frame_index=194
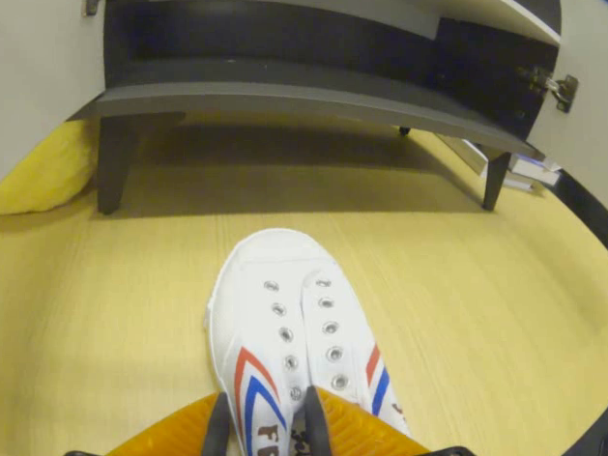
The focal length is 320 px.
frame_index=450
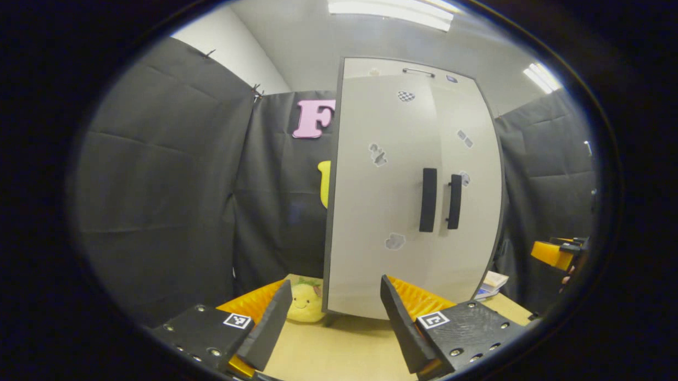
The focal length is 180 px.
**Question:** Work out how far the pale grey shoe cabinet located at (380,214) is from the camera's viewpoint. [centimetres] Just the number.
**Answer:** 40.4

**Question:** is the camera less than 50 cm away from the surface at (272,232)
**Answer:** No

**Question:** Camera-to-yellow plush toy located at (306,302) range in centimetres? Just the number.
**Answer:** 52.7

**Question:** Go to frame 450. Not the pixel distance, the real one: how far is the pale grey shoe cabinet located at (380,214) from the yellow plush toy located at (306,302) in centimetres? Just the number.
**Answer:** 48.3

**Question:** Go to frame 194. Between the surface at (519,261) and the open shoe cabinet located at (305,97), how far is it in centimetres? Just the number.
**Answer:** 31.6

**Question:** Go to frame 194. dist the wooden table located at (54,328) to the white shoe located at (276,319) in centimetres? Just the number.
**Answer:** 14.9

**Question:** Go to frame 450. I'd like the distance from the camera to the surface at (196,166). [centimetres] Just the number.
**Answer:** 64.2

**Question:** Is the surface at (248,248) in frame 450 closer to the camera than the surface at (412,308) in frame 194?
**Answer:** No

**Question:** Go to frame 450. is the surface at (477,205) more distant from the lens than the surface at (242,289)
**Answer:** No

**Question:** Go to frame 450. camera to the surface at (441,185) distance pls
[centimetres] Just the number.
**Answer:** 36.5

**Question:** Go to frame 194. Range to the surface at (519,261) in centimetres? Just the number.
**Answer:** 30.6

